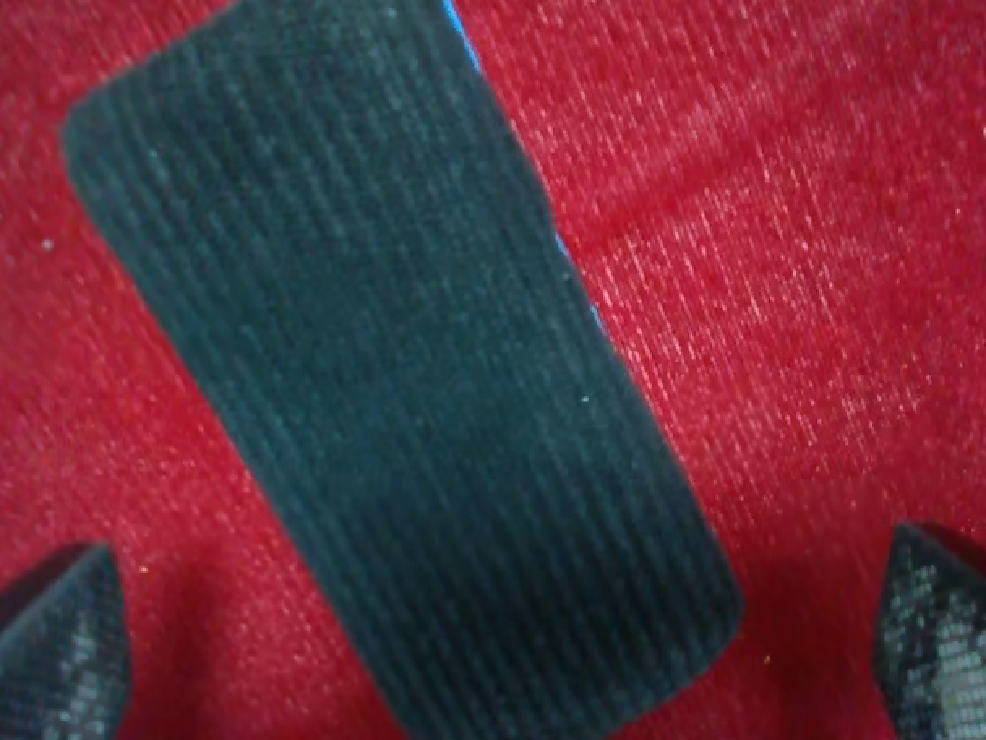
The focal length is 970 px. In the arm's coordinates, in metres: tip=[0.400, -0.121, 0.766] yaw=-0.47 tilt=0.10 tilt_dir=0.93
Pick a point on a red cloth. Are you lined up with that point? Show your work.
Red cloth: pixel (753, 135)
Going straight down, the gripper lands at: (495, 550)
Gap right in the picture ≈ 0.039 m
Gap up in the picture ≈ 0.053 m
Picture right, in the arm's axes = (cos(yaw), sin(yaw)) = (cos(-0.47), sin(-0.47)) = (0.892, -0.453)
Picture up, in the arm's axes = (-sin(yaw), cos(yaw)) = (0.453, 0.892)
Move = gap right * picture right + gap up * picture up = 0.039 * (0.892, -0.453) + 0.053 * (0.453, 0.892) = (0.059, 0.030) m
Target = tip + move = (0.400, -0.121) + (0.059, 0.030) = (0.459, -0.091) m
Distance to move = sqrt(0.059^2 + 0.030^2) = 0.066 m
Lined up (within 0.02 m)? 0.066 >= 0.02, so no
